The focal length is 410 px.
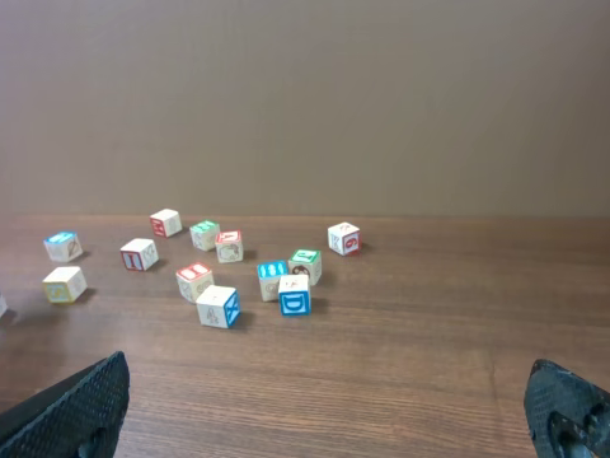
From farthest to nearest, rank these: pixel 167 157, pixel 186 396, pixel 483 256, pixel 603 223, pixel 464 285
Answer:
pixel 167 157
pixel 603 223
pixel 483 256
pixel 464 285
pixel 186 396

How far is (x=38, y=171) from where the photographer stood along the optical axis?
72.3 cm

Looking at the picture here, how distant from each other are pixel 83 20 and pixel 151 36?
10.2 centimetres

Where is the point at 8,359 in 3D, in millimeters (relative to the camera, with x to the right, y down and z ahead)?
(-279, 123, 402)

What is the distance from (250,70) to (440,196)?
32.5 cm

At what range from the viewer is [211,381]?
0.35 meters

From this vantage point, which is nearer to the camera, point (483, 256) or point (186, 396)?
point (186, 396)

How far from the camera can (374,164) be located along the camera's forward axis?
59.8 cm

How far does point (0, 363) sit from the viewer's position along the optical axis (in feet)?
1.31

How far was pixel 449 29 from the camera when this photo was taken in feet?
1.65

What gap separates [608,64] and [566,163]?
0.423 ft

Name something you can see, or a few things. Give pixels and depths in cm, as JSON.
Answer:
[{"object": "blue-faced cube", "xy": [294, 302], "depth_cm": 41.2}]

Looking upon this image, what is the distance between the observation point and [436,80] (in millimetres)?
531

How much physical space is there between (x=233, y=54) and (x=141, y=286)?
1.085 feet

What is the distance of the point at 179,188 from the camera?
68.3 cm

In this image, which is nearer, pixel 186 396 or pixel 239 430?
pixel 239 430

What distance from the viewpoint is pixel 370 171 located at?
603 mm

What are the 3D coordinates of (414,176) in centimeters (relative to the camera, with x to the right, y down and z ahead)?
(16.1, -7.7, 59.3)
